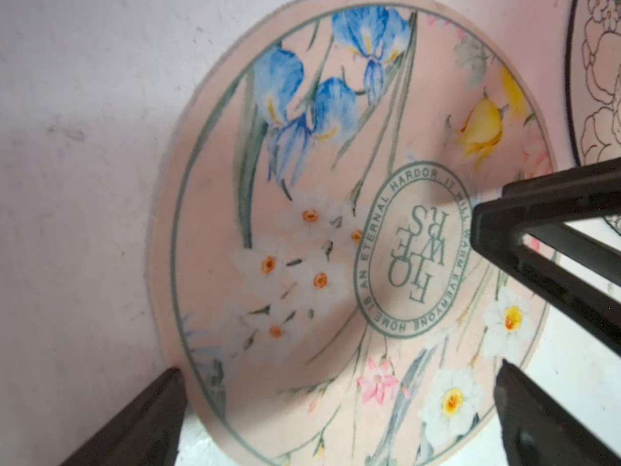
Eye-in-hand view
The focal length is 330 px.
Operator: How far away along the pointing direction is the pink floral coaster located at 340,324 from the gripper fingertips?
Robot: About 2.4 cm
